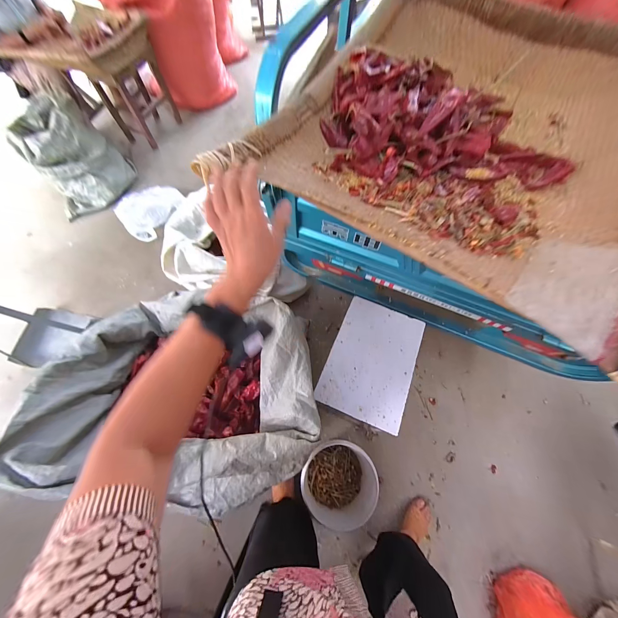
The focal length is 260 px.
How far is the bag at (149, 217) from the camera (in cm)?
156.2
